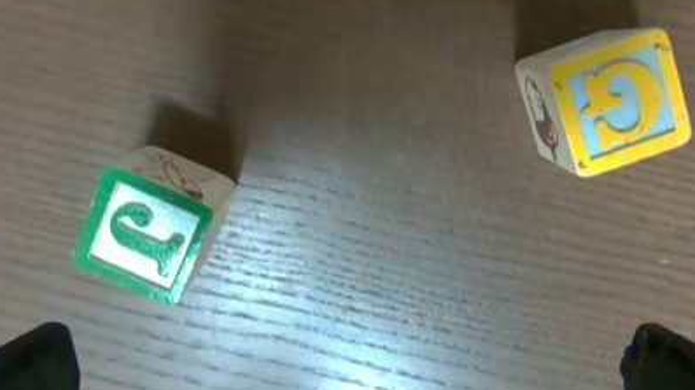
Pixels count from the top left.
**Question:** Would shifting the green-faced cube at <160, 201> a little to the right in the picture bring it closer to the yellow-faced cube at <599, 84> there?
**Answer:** yes

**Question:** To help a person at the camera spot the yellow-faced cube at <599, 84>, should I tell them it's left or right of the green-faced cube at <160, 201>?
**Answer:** right

